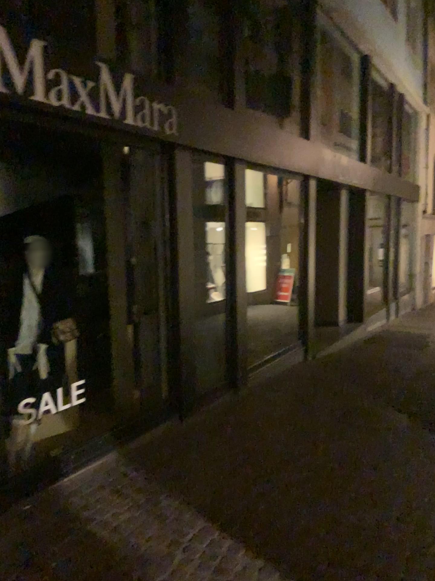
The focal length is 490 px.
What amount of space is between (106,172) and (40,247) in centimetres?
107

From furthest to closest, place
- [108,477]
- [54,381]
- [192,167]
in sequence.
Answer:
1. [192,167]
2. [54,381]
3. [108,477]

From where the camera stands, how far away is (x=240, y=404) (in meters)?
4.95

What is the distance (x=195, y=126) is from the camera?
4.29m

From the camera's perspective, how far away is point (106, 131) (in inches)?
137

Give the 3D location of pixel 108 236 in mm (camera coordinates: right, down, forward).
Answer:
(-1042, -521, 4652)

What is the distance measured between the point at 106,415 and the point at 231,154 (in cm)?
279

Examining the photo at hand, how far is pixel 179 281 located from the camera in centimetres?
435

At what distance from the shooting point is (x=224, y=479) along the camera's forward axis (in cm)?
339

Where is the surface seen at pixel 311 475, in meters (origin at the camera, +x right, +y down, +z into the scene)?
(0.66, 1.30, 3.46)

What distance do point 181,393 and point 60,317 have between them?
1292 mm

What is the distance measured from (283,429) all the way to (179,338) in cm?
123

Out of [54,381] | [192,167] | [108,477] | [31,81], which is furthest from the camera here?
[192,167]

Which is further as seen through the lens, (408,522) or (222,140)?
(222,140)

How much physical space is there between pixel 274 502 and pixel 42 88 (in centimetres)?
290

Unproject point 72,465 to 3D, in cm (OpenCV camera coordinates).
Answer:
(-103, 124, 346)

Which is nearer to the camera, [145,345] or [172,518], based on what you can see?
[172,518]

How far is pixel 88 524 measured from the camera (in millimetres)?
2810

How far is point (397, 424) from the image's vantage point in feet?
14.9

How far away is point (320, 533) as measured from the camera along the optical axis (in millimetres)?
2746

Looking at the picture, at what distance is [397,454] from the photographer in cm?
386

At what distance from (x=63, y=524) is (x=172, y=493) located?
0.71 m

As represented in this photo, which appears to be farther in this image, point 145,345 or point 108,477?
point 145,345
